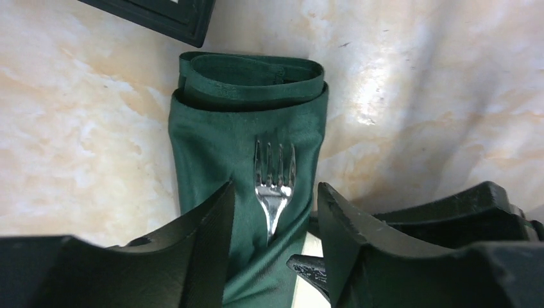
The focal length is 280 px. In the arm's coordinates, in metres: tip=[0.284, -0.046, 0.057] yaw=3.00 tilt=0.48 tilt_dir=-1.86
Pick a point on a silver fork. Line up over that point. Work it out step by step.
Silver fork: pixel (274, 190)
Spot straight below the gripper: (274, 177)
Offset right in the image ~ 0.000 m
Offset up in the image ~ -0.009 m
Image right, in the arm's axes = (cos(yaw), sin(yaw)) = (cos(3.00), sin(3.00)) = (-0.990, 0.141)
Image up, in the arm's axes = (-sin(yaw), cos(yaw)) = (-0.141, -0.990)
Move = offset right * image right + offset up * image up = 0.000 * (-0.990, 0.141) + (-0.009) * (-0.141, -0.990) = (0.001, 0.009) m
Target = tip + move = (0.284, -0.046) + (0.001, 0.009) = (0.285, -0.037) m
Length of the move = sqrt(0.001**2 + 0.009**2) = 0.009 m
Lined up before moving (within 0.02 m)? 0.009 < 0.02, so yes
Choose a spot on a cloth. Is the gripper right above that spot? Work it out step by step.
Cloth: pixel (246, 96)
Spot straight below the gripper: (274, 177)
Offset right in the image ~ -0.014 m
Offset up in the image ~ 0.050 m
Image right, in the arm's axes = (cos(yaw), sin(yaw)) = (cos(3.00), sin(3.00)) = (-0.990, 0.141)
Image up, in the arm's axes = (-sin(yaw), cos(yaw)) = (-0.141, -0.990)
Move = offset right * image right + offset up * image up = -0.014 * (-0.990, 0.141) + 0.050 * (-0.141, -0.990) = (0.007, -0.051) m
Target = tip + move = (0.284, -0.046) + (0.007, -0.051) = (0.291, -0.097) m
Length of the move = sqrt(0.007**2 + (-0.051)**2) = 0.051 m
Lined up (within 0.02 m)? 0.051 >= 0.02, so no
